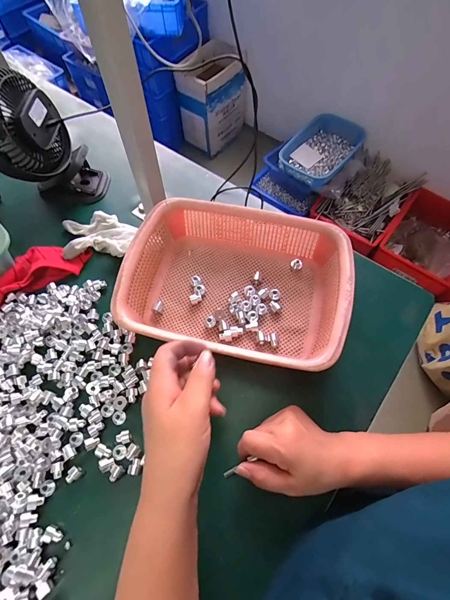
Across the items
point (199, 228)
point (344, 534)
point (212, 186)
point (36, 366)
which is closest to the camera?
point (344, 534)

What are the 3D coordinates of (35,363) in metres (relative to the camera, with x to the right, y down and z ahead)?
(-0.257, 0.086, 0.430)

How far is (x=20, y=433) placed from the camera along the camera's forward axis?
38.8 centimetres

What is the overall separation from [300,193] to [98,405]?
1.189 metres

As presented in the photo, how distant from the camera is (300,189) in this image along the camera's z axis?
1.310 meters

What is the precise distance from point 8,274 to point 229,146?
4.596 feet

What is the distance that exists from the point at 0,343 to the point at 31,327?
1.83 inches

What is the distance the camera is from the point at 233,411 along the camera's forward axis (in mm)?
440

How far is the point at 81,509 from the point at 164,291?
0.962ft

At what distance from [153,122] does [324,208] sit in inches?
34.40

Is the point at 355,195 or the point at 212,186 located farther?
the point at 355,195

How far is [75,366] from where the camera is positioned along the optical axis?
1.413 ft

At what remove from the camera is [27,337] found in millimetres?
439

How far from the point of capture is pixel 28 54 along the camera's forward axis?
5.197 ft

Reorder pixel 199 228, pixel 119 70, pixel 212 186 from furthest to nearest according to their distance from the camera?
pixel 212 186 → pixel 199 228 → pixel 119 70

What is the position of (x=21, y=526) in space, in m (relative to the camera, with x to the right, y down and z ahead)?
(-0.224, 0.249, 0.348)

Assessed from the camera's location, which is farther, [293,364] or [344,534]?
[293,364]

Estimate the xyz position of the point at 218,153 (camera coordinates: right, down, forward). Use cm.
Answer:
(-3.1, -73.2, 158.7)

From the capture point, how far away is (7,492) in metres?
0.357

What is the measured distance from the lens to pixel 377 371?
43.2 cm

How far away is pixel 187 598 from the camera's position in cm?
24.3

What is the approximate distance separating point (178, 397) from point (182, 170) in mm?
470

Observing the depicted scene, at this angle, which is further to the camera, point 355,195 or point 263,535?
point 355,195
